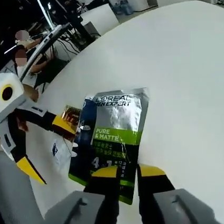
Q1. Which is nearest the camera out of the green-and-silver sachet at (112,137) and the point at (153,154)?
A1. the point at (153,154)

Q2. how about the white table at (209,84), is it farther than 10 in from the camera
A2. no

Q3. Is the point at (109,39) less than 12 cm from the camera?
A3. no

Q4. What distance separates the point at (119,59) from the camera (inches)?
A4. 8.5 in

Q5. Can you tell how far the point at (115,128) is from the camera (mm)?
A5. 149 mm

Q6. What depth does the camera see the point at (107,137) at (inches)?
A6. 5.9 in

